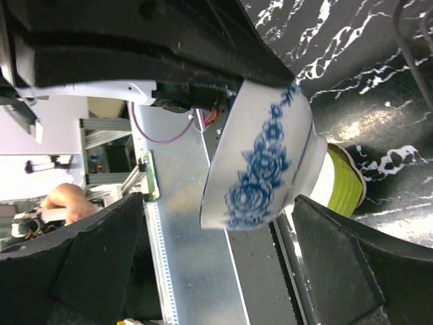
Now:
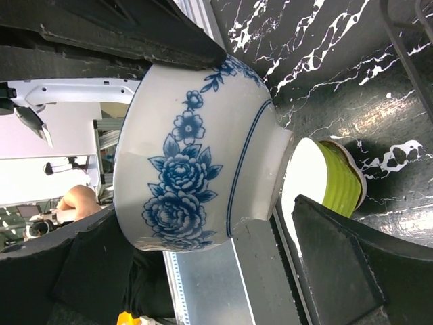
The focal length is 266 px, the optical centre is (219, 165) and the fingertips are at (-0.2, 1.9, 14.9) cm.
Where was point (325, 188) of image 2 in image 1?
[331, 189]
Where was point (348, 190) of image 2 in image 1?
[351, 191]
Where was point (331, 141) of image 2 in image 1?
[334, 144]
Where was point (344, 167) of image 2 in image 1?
[349, 169]
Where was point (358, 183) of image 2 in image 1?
[360, 184]
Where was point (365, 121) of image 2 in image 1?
[364, 127]
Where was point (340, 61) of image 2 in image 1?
[342, 71]
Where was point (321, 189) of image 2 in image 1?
[328, 188]
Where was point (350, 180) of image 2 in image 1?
[354, 181]
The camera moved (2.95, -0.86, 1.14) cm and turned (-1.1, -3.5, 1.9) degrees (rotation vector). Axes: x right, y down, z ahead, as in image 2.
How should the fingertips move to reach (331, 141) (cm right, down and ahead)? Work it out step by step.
In image 1: (334, 144)
Lens distortion: small
With the camera's turn undone = (334, 144) rotated by (1.1, 3.5, -1.9) degrees = (353, 134)
Shift in x = 353 - 331 = 22 px
Pixels from centre = 353 - 219 = 134 px
Depth = (focal length * move right - pixels from centre * move ahead) / shift = (266 * 2.95 - 134 * 1.14) / 22 = (784.7 - 152.76) / 22 = 631.94 / 22 = 28.7 cm
Right of the camera = (x - centre x) * depth / focal length = (331 - 219) * 28.7 / 266 = 12.1 cm
Down from the camera = (y - centre y) * depth / focal length = (141 - 165) * 28.7 / 266 = -2.6 cm
From the fingertips = (right, down, depth) - fingertips = (12.1, -2.6, 28.7) - (-0.2, 1.9, 14.9) = (12.3, -4.5, 13.8) cm
Would closing now pinch that exact spot? no
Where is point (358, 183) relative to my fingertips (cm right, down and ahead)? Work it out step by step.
In image 1: (360, 184)
Lens distortion: small
With the camera's turn undone = (360, 184) rotated by (1.1, 3.5, -1.9) degrees = (382, 174)
Shift in x = 382 - 358 = 24 px
Pixels from centre = 382 - 219 = 163 px
Depth = (focal length * move right - pixels from centre * move ahead) / shift = (266 * 2.95 - 163 * 1.14) / 24 = (784.7 - 185.82) / 24 = 598.88 / 24 = 25.0 cm
Right of the camera = (x - centre x) * depth / focal length = (358 - 219) * 25.0 / 266 = 13.1 cm
Down from the camera = (y - centre y) * depth / focal length = (183 - 165) * 25.0 / 266 = 1.7 cm
From the fingertips = (right, down, depth) - fingertips = (13.1, 1.7, 25.0) - (-0.2, 1.9, 14.9) = (13.3, -0.2, 10.1) cm
Would closing now pinch that exact spot? no
